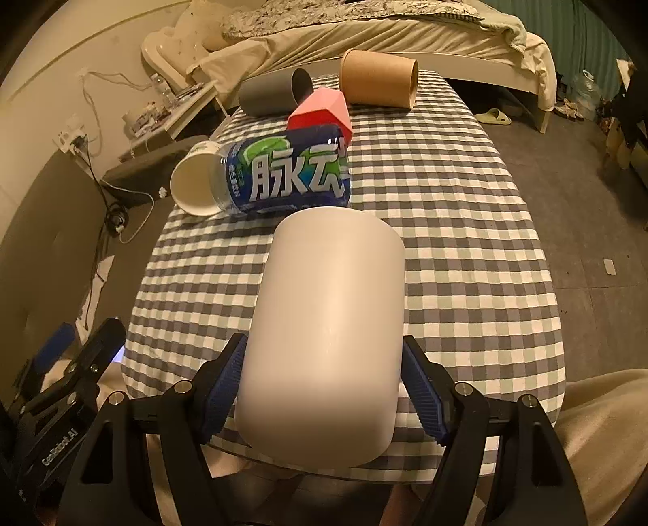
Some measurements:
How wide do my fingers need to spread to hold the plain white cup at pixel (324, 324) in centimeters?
The plain white cup at pixel (324, 324) has a width of 6.3cm.
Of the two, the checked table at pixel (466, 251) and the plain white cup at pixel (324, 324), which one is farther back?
Between the plain white cup at pixel (324, 324) and the checked table at pixel (466, 251), the one that lies farther from the camera is the checked table.
